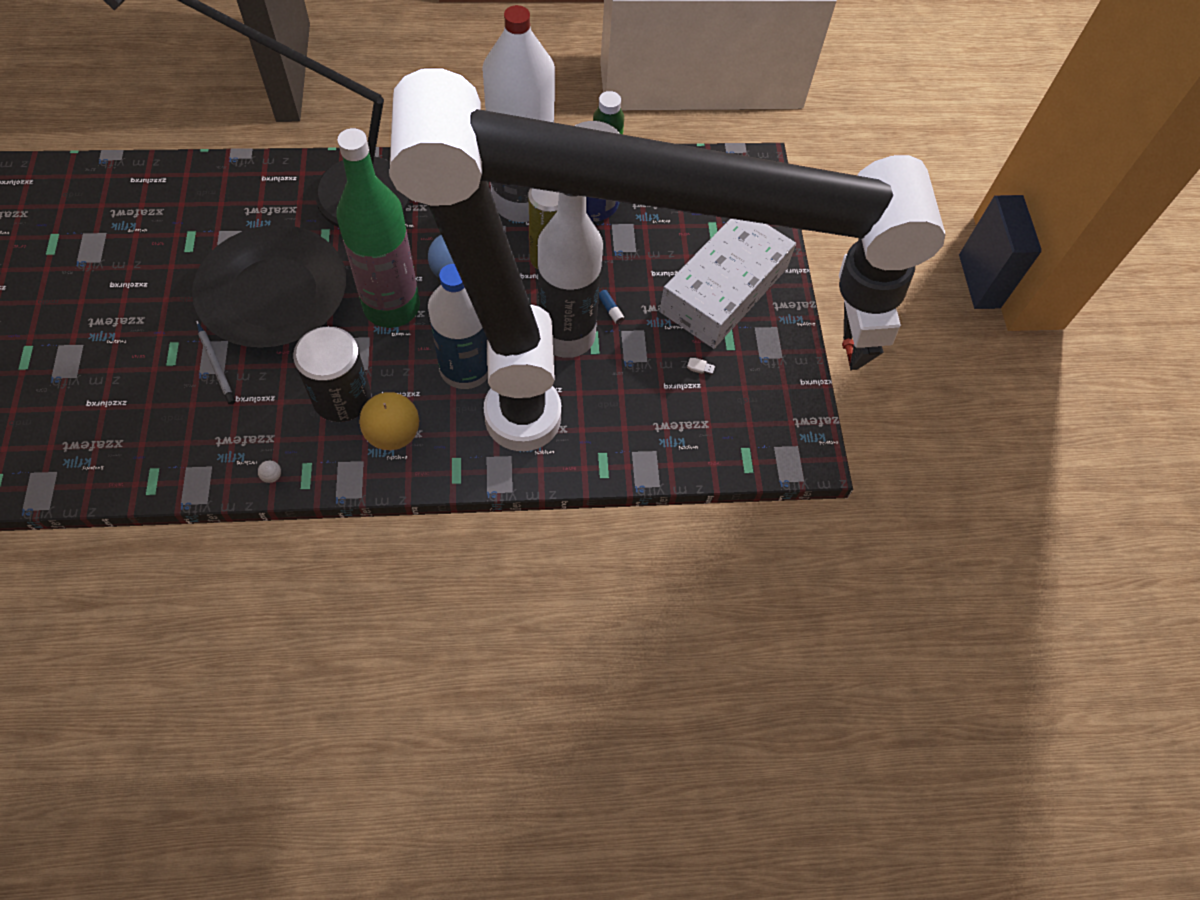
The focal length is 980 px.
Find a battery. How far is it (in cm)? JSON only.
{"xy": [611, 307], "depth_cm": 130.7}
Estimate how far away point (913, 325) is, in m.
2.382
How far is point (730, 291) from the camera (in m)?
1.275
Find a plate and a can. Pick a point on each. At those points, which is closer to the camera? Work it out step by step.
Plate: pixel (269, 285), depth ≈ 130.6 cm
Can: pixel (332, 373), depth ≈ 112.8 cm
Comparison: 112.8 < 130.6
Closer to the camera: can
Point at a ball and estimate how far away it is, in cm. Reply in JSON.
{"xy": [269, 471], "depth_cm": 116.1}
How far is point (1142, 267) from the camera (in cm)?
250.1
